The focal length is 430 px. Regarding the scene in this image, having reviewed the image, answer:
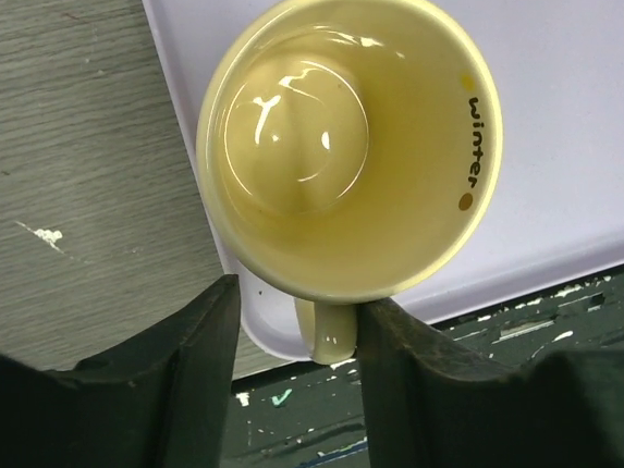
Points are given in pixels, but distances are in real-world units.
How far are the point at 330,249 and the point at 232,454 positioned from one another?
6.55 inches

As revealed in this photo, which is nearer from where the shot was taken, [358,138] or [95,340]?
[358,138]

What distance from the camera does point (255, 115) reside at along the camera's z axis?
0.15 m

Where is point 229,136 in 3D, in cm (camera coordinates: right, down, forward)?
(-2.9, -3.4, 14.8)

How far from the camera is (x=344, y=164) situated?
0.520 feet

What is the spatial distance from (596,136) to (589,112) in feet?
0.05

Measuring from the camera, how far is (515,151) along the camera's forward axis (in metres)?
0.22

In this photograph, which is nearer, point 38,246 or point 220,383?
point 220,383

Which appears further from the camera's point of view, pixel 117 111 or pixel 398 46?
pixel 117 111

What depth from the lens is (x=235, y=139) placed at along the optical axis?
0.15 metres

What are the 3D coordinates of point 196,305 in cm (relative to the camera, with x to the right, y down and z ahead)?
(-3.0, 1.9, 11.1)

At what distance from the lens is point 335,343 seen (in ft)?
0.43

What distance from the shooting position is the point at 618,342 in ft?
0.90

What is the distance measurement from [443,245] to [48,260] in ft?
0.57

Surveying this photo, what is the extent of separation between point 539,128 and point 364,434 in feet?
0.65

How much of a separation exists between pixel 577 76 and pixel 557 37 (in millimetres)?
24

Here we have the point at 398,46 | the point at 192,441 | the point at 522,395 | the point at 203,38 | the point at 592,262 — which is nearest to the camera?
the point at 522,395

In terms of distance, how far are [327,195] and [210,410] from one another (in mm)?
87

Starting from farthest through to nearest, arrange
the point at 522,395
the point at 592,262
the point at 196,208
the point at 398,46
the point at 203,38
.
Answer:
the point at 592,262, the point at 196,208, the point at 203,38, the point at 398,46, the point at 522,395

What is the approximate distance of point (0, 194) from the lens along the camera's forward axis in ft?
0.59

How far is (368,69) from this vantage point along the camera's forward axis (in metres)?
0.14

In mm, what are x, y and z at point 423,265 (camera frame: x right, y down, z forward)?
(29, 8, 114)

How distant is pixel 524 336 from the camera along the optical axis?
0.26 metres
